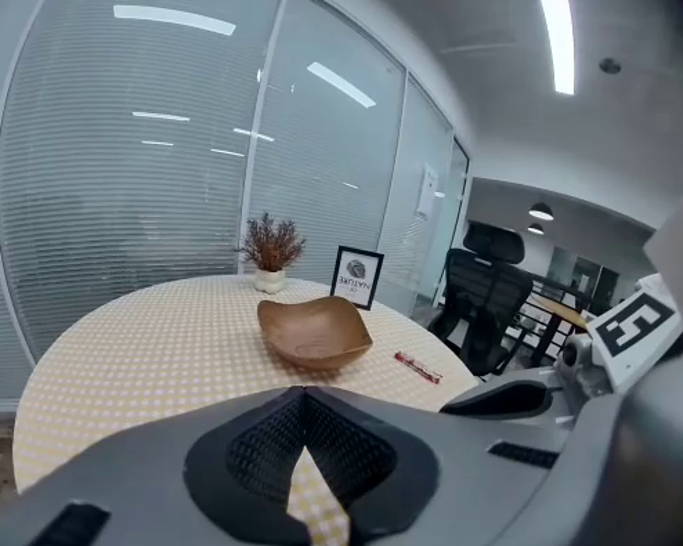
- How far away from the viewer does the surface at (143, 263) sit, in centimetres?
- I'd say 60.7 centimetres.
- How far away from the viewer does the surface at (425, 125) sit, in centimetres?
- I'd say 168.3 centimetres.
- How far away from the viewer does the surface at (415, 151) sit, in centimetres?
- I'd say 166.9 centimetres.
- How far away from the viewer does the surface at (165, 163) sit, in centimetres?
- I'd say 57.8 centimetres.
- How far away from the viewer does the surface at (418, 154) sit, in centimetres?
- I'd say 171.2 centimetres.
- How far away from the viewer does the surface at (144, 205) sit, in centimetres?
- I'd say 56.2 centimetres.
